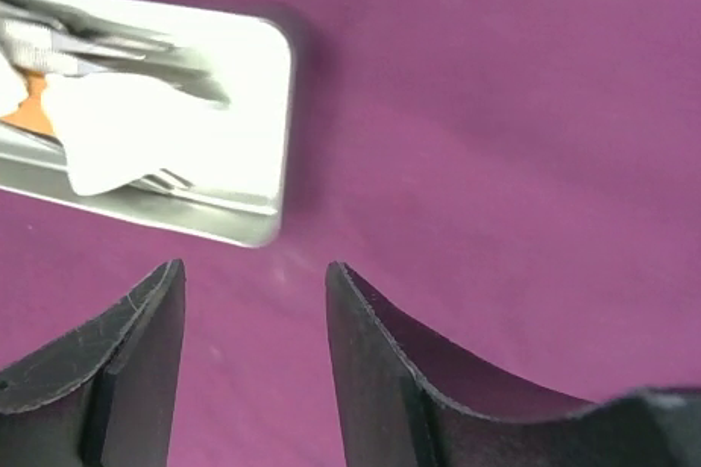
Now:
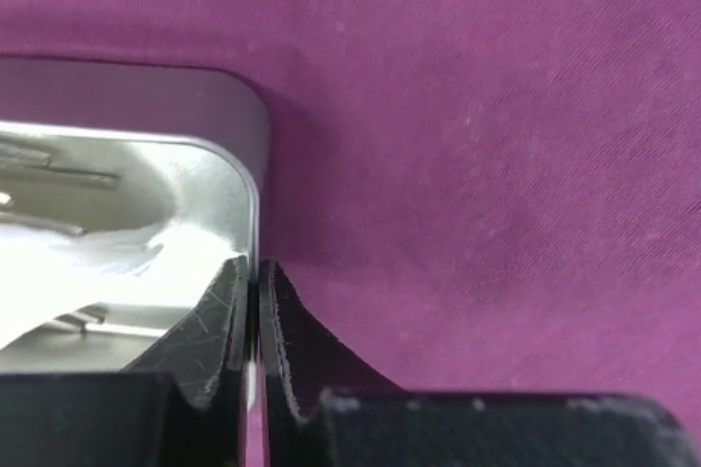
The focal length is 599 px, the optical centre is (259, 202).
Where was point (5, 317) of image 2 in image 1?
[136, 127]
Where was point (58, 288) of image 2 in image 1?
[177, 104]
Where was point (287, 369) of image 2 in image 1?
on the gripper
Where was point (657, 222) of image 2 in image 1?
[591, 80]
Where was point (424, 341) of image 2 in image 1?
[428, 186]
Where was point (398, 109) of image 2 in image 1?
out of view
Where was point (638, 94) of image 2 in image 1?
out of view
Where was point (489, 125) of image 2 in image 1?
out of view
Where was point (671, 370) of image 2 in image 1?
[615, 223]
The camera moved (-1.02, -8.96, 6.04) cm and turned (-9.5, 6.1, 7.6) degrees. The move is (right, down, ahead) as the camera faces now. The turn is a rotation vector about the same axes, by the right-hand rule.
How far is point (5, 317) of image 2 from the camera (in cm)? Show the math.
Match in image 1: (136, 127)
Lens distortion: small
Without the rotation = (136, 127) rotated by (9.5, -6.1, -7.6) degrees = (46, 42)
Disparity in y = 42 − 317 = -275 px
Pixels from centre = 42 − 202 = -160 px
Depth = (focal length × move down − pixels from centre × move ahead) ÷ disparity = (599 × (-8.96) − (-160) × 6.04) ÷ (-275) = (-5367.04 − (-966.4)) ÷ (-275) = -4400.64 ÷ (-275) = 16.0 cm
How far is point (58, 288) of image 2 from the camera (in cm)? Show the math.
Match in image 1: (177, 104)
Lens distortion: small
Without the rotation = (177, 104) rotated by (9.5, -6.1, -7.6) degrees = (86, 12)
Disparity in y = 12 − 288 = -276 px
Pixels from centre = 12 − 202 = -190 px
Depth = (focal length × move down − pixels from centre × move ahead) ÷ disparity = (599 × (-8.96) − (-190) × 6.04) ÷ (-276) = (-5367.04 − (-1147.6)) ÷ (-276) = -4219.44 ÷ (-276) = 15.3 cm
